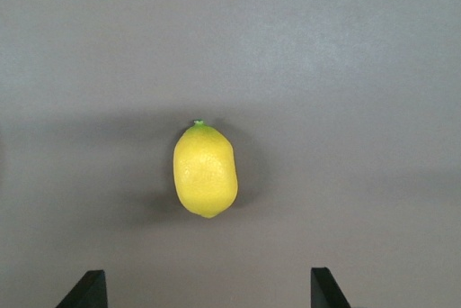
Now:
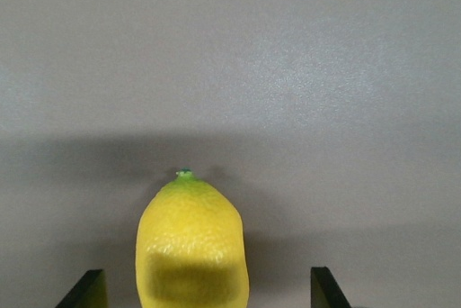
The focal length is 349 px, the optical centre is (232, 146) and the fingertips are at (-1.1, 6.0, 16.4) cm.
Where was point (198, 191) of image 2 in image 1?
[207, 131]
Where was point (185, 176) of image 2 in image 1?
[199, 123]
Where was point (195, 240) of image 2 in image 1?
[206, 156]
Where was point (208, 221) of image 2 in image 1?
[212, 146]
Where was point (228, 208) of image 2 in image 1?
[224, 140]
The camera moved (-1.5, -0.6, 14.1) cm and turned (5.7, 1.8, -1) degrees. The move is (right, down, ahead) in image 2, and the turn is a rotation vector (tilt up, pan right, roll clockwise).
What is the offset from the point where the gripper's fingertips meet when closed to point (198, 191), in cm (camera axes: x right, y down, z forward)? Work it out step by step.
Same point in image 1: (207, 131)
Lens distortion: small
Without the rotation = (207, 131) rotated by (-5.7, -1.8, 1) degrees = (196, 165)
Parallax in y = 165 - 191 = -26 px
Pixels from centre = 165 - 146 = 19 px
Depth = (focal length * move down - pixels from centre * move ahead) / parallax = (349 * (-0.6) - 19 * 14.1) / (-26) = (-209.4 - 267.9) / (-26) = -477.3 / (-26) = 18.4 cm
Right of the camera = (x - centre x) * depth / focal length = (198 - 232) * 18.4 / 349 = -1.8 cm
Down from the camera = (y - centre y) * depth / focal length = (191 - 146) * 18.4 / 349 = 2.4 cm
From the fingertips = (right, down, depth) - fingertips = (-1.8, 2.4, 18.4) - (-1.1, 6.0, 16.4) = (-0.7, -3.6, 2.0) cm
Between the fingers? no
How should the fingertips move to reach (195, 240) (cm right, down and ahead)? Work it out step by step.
Same point in image 1: (206, 156)
Lens distortion: small
Without the rotation = (206, 156) rotated by (-5.7, -1.8, 1) degrees = (194, 190)
Parallax in y = 190 - 240 = -50 px
Pixels from centre = 190 - 146 = 44 px
Depth = (focal length * move down - pixels from centre * move ahead) / parallax = (349 * (-0.6) - 44 * 14.1) / (-50) = (-209.4 - 620.4) / (-50) = -829.8 / (-50) = 16.6 cm
Right of the camera = (x - centre x) * depth / focal length = (195 - 232) * 16.6 / 349 = -1.8 cm
Down from the camera = (y - centre y) * depth / focal length = (240 - 146) * 16.6 / 349 = 4.5 cm
From the fingertips = (right, down, depth) - fingertips = (-1.8, 4.5, 16.6) - (-1.1, 6.0, 16.4) = (-0.7, -1.5, 0.2) cm
Between the fingers? maybe
